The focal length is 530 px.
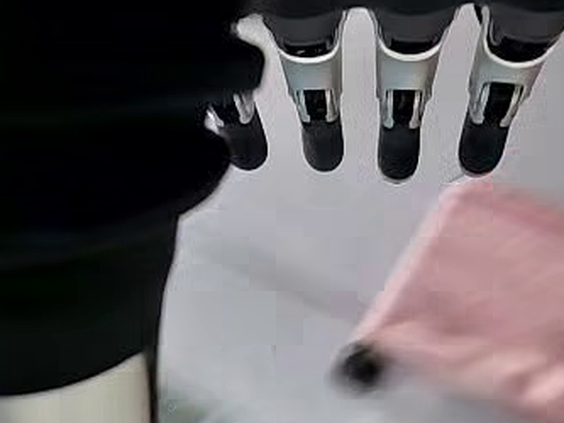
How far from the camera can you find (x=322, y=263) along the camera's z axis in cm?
81.5

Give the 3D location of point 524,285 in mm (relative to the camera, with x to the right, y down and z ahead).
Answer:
(320, 95, 663)

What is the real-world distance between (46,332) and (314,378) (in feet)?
2.18

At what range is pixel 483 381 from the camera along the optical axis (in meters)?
0.61

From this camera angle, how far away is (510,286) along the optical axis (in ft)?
2.18

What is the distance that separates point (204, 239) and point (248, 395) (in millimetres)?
296

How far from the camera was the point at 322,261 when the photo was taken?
0.82 m

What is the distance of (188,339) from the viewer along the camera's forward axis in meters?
0.76

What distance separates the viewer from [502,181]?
2.826ft

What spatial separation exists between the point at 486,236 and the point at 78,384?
739 mm

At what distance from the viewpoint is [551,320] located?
24.51 inches

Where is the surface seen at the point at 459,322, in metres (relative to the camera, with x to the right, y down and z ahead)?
(0.226, 0.141, 0.646)

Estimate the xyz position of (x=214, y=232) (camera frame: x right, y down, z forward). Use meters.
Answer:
(-0.109, 0.037, 0.899)

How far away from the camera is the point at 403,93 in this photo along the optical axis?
18.1 centimetres

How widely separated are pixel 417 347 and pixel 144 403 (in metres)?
0.62

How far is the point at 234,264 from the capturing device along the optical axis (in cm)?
84.3

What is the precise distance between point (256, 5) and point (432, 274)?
681mm

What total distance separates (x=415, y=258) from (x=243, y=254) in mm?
277
